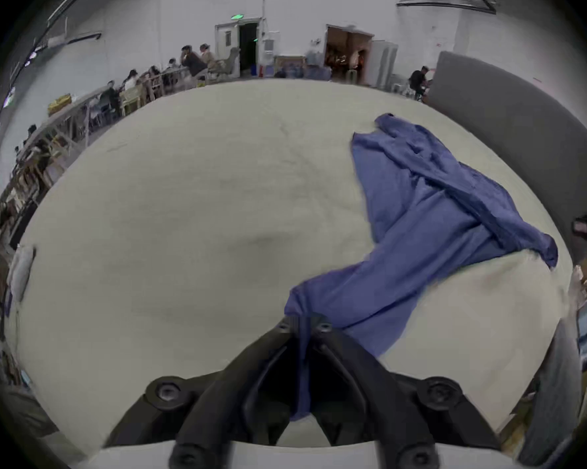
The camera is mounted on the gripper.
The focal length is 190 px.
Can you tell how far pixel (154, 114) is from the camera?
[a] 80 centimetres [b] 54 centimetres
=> [b] 54 centimetres
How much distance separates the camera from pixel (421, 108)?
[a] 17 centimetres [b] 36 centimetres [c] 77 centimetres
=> [c] 77 centimetres
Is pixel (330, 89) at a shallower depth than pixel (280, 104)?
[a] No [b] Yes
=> [a] No
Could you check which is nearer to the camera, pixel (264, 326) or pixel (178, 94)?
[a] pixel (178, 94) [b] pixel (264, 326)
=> [b] pixel (264, 326)
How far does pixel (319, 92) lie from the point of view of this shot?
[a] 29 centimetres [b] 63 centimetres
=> [b] 63 centimetres
